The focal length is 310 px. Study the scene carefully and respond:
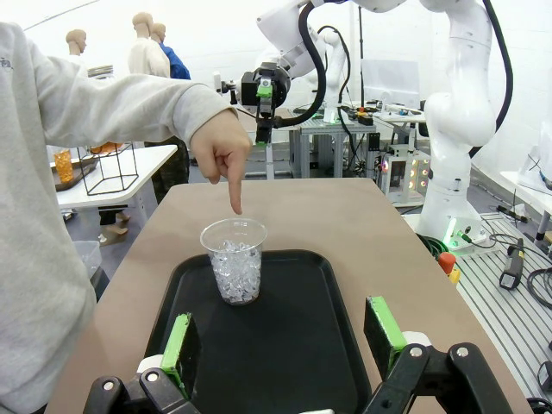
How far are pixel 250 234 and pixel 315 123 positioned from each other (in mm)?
1984

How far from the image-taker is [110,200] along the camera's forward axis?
0.80 m

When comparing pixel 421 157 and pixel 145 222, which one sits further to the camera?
pixel 421 157

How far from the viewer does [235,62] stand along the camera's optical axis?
3415 millimetres

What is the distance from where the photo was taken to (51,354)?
0.35 meters

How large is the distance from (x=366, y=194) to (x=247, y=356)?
1.826 ft

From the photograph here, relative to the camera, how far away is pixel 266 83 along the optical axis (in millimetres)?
481

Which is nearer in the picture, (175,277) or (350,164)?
(175,277)

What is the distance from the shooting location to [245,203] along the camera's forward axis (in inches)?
29.99

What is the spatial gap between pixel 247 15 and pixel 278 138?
1.54m

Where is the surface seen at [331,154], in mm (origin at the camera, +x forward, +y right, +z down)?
(3025, 538, -569)

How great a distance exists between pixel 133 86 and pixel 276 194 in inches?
18.34

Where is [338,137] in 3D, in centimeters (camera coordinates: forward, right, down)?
(235.0, 47.6, -58.0)

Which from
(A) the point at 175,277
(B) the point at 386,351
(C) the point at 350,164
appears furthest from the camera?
(C) the point at 350,164

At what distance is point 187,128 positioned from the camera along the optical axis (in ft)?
1.31

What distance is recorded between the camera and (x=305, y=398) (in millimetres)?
307

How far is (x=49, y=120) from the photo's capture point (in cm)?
39.5

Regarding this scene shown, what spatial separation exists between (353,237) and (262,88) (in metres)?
0.33

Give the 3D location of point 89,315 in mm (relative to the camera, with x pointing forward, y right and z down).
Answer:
(483, -345, 189)

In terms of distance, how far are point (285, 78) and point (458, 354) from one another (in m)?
0.57

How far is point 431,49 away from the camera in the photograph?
3.44m

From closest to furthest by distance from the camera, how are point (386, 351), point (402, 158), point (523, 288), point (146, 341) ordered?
point (386, 351), point (146, 341), point (523, 288), point (402, 158)

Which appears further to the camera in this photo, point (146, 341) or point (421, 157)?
point (421, 157)
